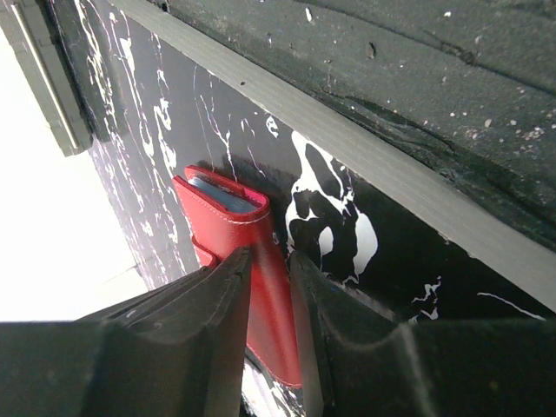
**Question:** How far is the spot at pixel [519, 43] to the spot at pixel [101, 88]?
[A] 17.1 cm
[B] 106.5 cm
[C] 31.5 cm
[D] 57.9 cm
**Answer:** [C] 31.5 cm

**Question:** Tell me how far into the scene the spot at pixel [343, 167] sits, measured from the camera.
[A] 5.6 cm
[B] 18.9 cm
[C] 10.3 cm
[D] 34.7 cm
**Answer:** [C] 10.3 cm

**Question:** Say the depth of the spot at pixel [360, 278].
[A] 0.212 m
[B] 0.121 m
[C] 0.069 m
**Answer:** [B] 0.121 m

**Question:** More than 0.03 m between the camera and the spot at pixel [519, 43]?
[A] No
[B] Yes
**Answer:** [B] Yes

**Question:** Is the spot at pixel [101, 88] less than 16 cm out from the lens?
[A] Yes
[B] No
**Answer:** [B] No

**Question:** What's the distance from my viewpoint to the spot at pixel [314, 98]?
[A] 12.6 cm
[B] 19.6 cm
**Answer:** [A] 12.6 cm

